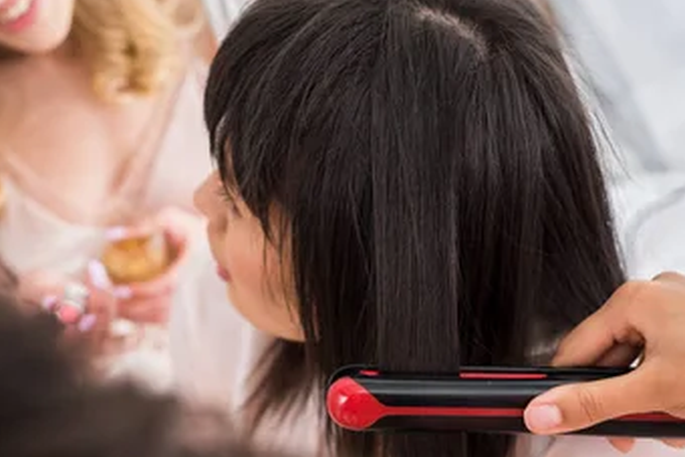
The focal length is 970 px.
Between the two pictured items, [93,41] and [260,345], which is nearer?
[260,345]

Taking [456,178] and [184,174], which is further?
[184,174]

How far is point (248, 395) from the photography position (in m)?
0.80

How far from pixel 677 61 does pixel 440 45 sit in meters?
0.72

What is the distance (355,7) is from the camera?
1.80 feet

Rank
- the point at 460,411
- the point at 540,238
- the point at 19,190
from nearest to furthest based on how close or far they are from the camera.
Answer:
the point at 460,411, the point at 540,238, the point at 19,190

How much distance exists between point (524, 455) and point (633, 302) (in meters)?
0.16

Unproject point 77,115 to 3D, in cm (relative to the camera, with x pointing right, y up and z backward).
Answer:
(-29, 12, -105)

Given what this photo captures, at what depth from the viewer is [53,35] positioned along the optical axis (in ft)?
3.03

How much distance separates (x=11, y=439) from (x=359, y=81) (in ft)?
1.12

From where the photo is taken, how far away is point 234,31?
1.94ft

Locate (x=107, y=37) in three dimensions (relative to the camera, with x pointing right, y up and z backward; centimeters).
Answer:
(-24, 20, -101)

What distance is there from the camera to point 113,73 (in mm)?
1032

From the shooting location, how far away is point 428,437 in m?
0.60

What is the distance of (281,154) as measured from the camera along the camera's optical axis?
1.78ft

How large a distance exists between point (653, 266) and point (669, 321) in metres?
0.49

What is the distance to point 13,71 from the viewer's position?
1.04 m

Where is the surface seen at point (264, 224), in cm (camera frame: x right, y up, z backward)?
(-5, 0, -57)

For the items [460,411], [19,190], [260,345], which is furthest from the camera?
[19,190]

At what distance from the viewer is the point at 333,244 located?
545mm

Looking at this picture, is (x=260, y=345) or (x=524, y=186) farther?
(x=260, y=345)

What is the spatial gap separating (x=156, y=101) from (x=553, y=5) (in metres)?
0.54

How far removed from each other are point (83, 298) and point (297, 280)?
1.48 ft
